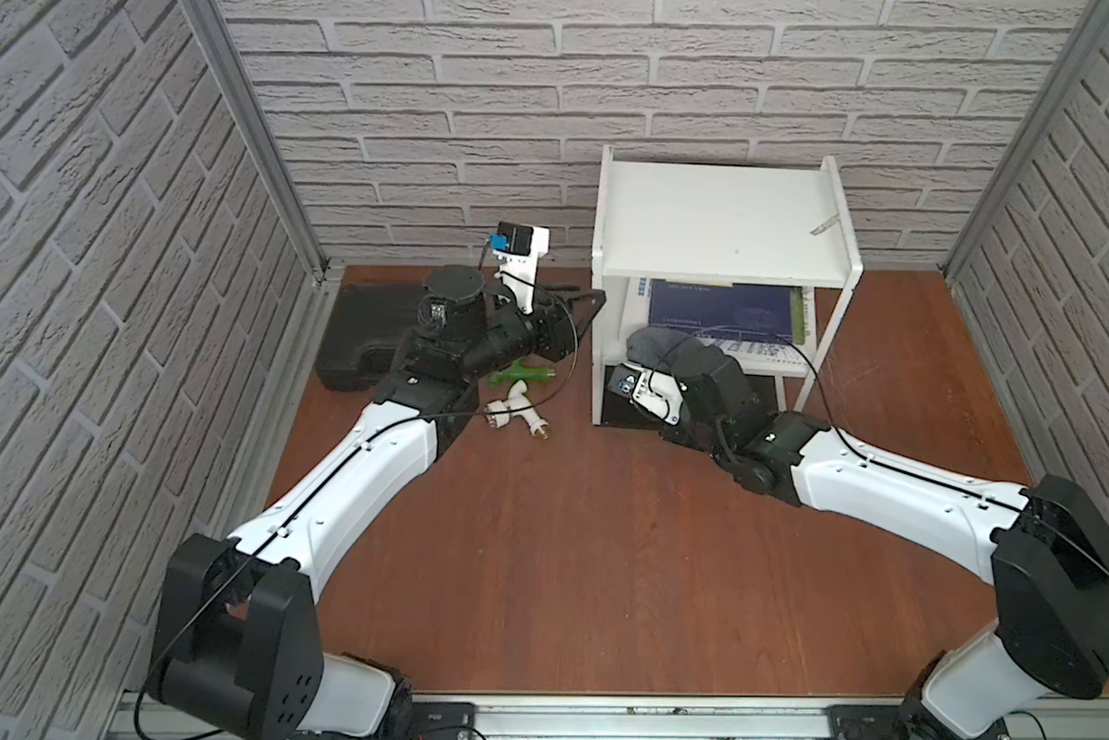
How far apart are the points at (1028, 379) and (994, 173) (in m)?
0.340
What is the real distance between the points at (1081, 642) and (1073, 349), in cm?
65.0
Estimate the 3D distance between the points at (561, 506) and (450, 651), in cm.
22.9
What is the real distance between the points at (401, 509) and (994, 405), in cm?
91.1
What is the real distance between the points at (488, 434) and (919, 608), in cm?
62.8
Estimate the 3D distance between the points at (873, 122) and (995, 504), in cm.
72.9
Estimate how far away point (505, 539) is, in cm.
90.8
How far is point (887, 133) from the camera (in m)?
1.057
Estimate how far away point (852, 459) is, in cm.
57.3
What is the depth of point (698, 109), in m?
1.023
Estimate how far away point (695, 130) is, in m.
1.055
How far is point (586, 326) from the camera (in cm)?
73.3
